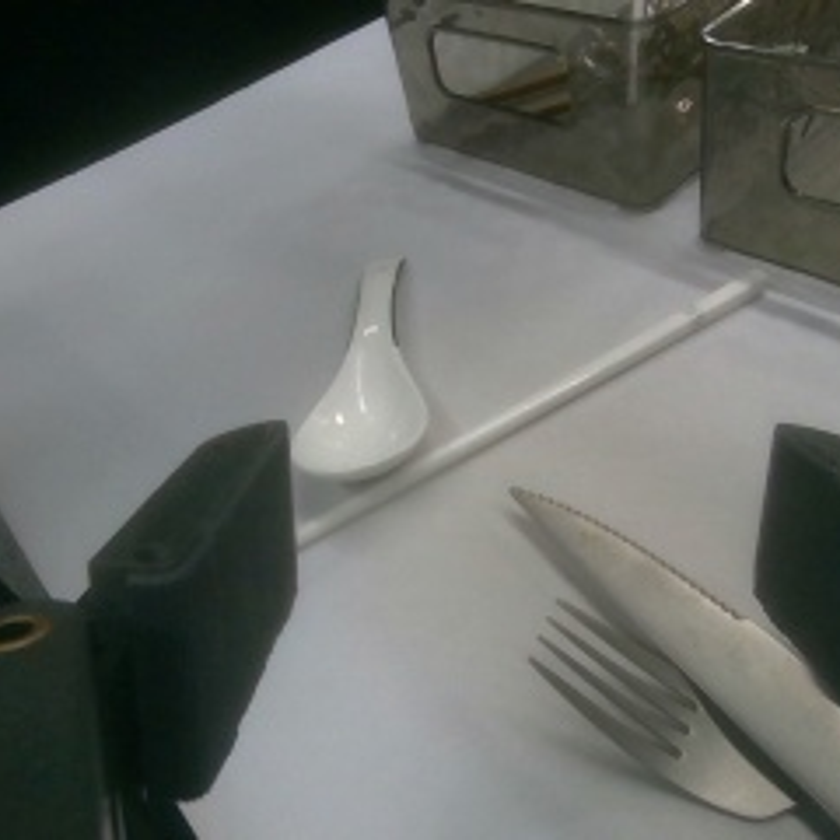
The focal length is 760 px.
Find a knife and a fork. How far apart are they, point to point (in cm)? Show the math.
Knife: pixel (740, 663), depth ~ 17.1 cm
Fork: pixel (663, 726), depth ~ 17.1 cm
Difference across the image ~ 2.2 cm
Depth difference = 17.1 - 17.1 = 0.0 cm
Straight-line distance = sqrt(difference across the image**2 + depth difference**2) = sqrt(2.2**2 + 0.0**2) = 2.2 cm
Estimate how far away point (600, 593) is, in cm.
19.7
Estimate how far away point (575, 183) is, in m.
0.33
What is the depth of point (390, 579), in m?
0.21
